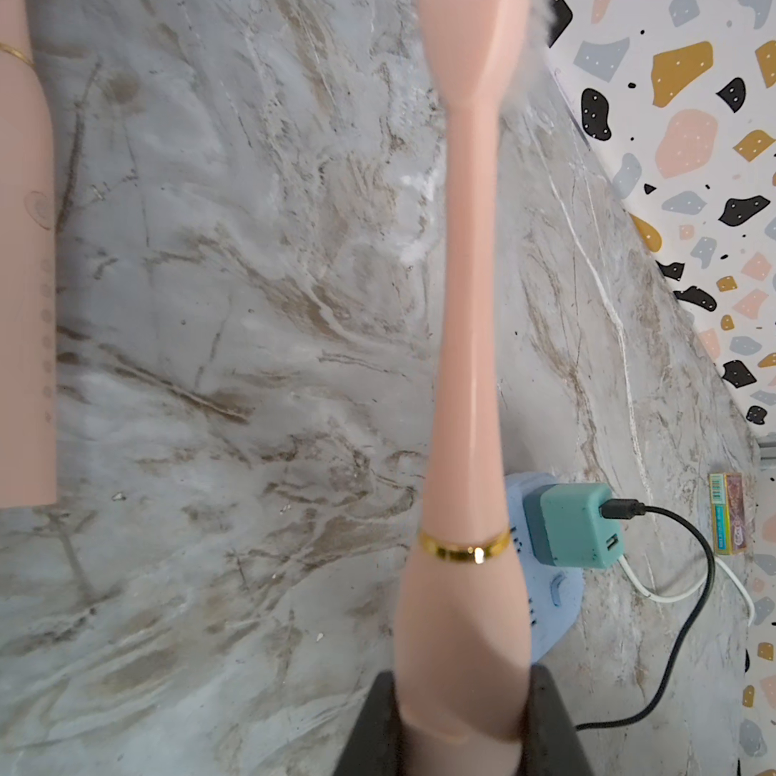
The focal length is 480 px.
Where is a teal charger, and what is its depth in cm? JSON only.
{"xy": [579, 539], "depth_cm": 26.0}
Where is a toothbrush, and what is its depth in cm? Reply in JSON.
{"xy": [2, 453], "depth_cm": 14.1}
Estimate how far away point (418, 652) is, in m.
0.073
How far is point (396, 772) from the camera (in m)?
0.079
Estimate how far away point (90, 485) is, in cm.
17.1
